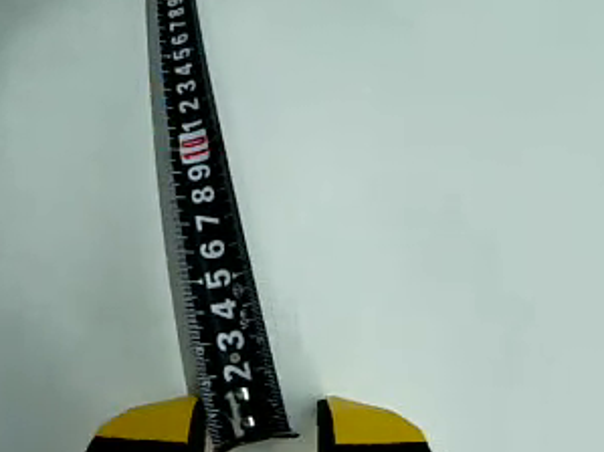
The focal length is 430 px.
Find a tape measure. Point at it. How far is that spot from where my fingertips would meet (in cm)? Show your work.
Where the fingertips would meet: at (273, 383), depth ≈ 12.5 cm
Tape measure: at (213, 285), depth ≈ 13.4 cm
Ahead = object depth - fingertip depth = 13.4 - 12.5 = 0.9 cm
Right of the fingertips ≈ -1.9 cm
Down from the fingertips ≈ -3.1 cm
Total distance = √(ahead² + right² + down²) = √(0.9² + (-1.9)² + (-3.1)²) = 3.7 cm
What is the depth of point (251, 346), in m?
0.12
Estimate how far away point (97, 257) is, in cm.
14.4
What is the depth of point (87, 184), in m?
0.16
